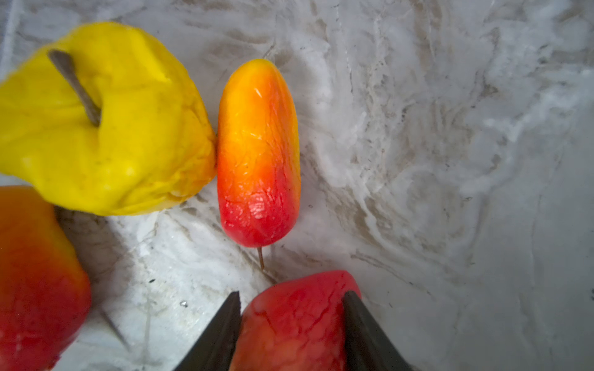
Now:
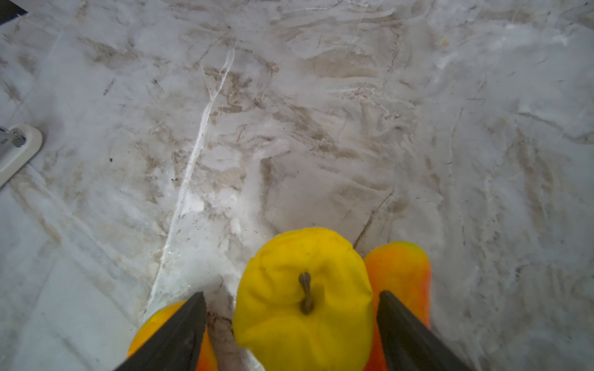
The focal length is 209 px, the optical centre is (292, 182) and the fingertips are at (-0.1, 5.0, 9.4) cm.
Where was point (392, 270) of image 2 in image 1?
[238, 90]
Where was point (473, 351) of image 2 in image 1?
[360, 194]
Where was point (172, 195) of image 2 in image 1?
out of view
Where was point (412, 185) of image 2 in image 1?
[296, 35]
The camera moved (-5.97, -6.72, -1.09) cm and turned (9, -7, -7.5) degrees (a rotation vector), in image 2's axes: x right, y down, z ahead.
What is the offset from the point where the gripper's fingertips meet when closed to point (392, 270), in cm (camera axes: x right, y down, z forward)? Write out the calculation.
Match in image 1: (238, 90)
Lens distortion: small
Without the rotation = (238, 90) rotated by (-9, 7, 7.5) degrees = (276, 124)
Disparity in y = 124 - 270 = -146 px
Pixels from centre = 124 - 182 = -58 px
Depth = (focal length * move down - pixels from centre * move ahead) / disparity = (209 * (-6.72) - (-58) * (-1.09)) / (-146) = (-1404.48 - 63.22) / (-146) = -1467.7 / (-146) = 10.1 cm
Right of the camera ≈ 4.8 cm
Down from the camera ≈ 4.0 cm
Offset = (right, down, depth) - fingertips = (4.8, 4.0, 10.1) - (-0.1, 5.0, 9.4) = (4.9, -1.0, 0.7) cm
Would closing now pinch that exact spot? maybe
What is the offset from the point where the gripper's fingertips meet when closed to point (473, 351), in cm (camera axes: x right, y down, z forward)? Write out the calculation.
Match in image 1: (360, 194)
Lens distortion: small, but non-square pixels can throw off triangulation
Estimated depth ≈ 13.1 cm
Right of the camera ≈ 11.4 cm
Down from the camera ≈ 10.0 cm
Offset = (right, down, depth) - fingertips = (11.4, 10.0, 13.1) - (-0.1, 5.0, 9.4) = (11.5, 5.0, 3.7) cm
Would closing now pinch that exact spot? no
